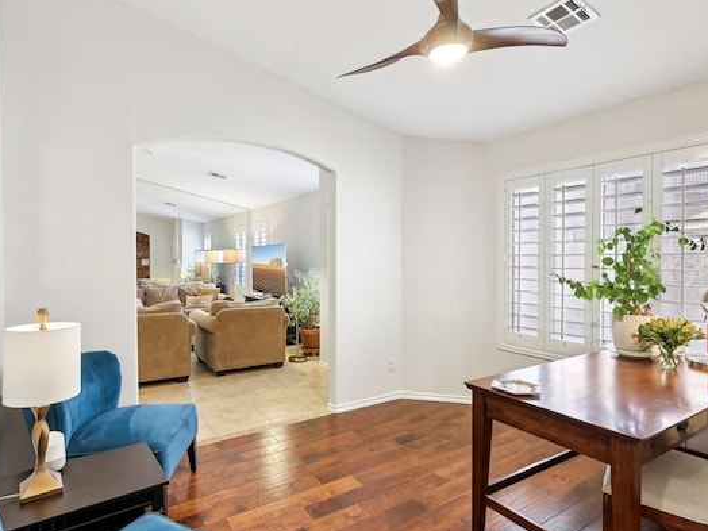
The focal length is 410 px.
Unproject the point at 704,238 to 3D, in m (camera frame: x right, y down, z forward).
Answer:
(2.24, -0.17, 2.75)

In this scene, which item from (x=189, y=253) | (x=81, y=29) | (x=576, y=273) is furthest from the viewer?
(x=189, y=253)

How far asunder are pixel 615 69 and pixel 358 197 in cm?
208

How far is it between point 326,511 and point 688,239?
2.75 metres

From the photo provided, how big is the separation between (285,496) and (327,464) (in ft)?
1.51

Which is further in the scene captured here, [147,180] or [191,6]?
[147,180]

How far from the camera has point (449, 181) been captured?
161 inches

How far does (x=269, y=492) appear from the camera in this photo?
7.95 feet

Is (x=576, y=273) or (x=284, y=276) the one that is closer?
(x=576, y=273)

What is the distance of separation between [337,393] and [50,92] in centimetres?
314

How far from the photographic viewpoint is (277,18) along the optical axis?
266 centimetres

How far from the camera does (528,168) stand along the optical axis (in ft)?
12.2

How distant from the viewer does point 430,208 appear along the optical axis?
4.10m

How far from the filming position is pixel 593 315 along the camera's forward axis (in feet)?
10.9

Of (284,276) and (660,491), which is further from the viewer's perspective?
(284,276)

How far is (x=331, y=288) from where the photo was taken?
12.4 ft

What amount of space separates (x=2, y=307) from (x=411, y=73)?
3.07 m

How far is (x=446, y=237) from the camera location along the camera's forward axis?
4094 millimetres

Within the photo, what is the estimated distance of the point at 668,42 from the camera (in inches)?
95.5

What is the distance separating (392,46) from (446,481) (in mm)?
2887

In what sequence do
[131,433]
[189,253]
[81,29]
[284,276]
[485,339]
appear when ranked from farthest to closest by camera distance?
[189,253], [284,276], [485,339], [81,29], [131,433]

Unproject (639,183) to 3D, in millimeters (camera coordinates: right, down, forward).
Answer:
(2058, -598, 3069)

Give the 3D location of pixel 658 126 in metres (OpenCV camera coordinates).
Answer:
(2.12, -0.97, 2.97)
